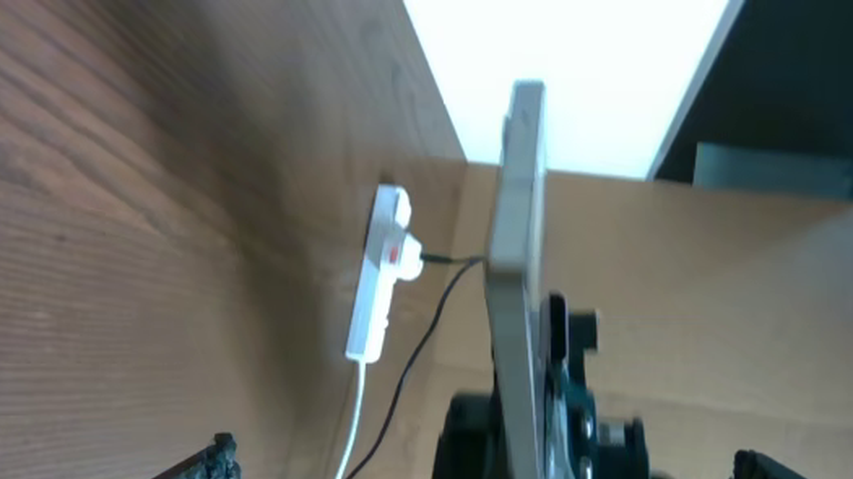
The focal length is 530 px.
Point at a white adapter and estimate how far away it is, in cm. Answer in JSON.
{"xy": [392, 262], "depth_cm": 58.8}
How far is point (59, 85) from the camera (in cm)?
22.9
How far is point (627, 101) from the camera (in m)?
0.754
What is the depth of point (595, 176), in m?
1.021
